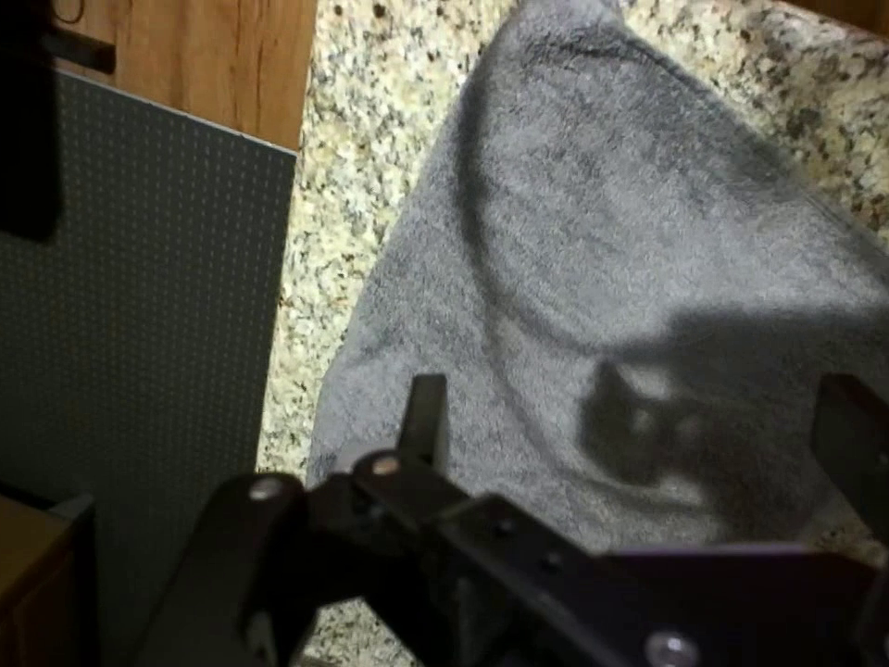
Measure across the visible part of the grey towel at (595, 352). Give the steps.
Real span: about 32.2 cm
Endpoints: (409, 200), (805, 524)
Apparent span = sqrt((805 - 409)^2 + (524 - 200)^2) = 512 px
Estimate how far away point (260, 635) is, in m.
0.08
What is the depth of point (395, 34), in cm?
35.5
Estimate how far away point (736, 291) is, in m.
0.38
